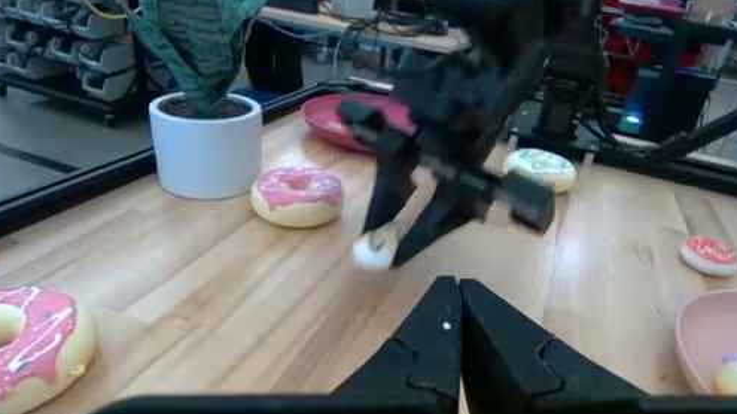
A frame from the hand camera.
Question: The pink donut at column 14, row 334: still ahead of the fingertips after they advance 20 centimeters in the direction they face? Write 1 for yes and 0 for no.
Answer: 0

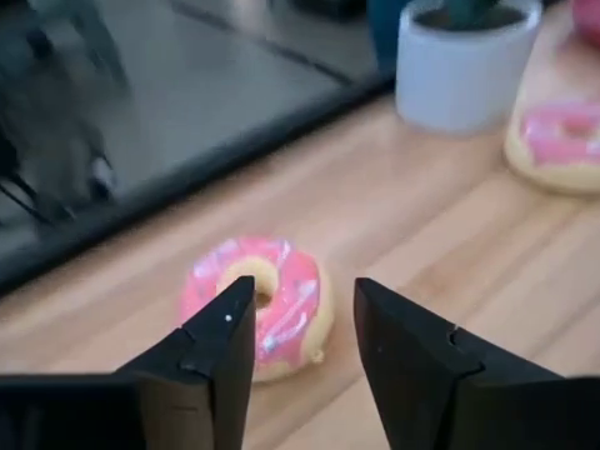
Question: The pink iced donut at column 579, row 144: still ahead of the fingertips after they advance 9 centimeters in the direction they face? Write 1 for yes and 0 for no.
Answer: 1

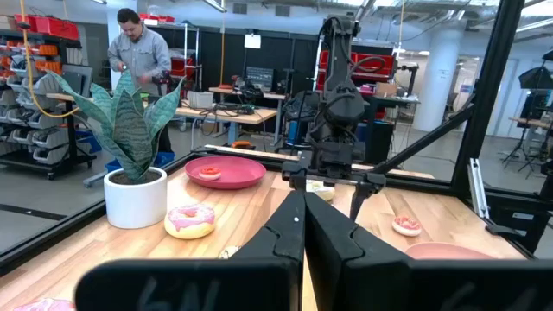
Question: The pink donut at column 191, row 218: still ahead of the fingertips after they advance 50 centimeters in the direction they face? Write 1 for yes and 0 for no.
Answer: 0

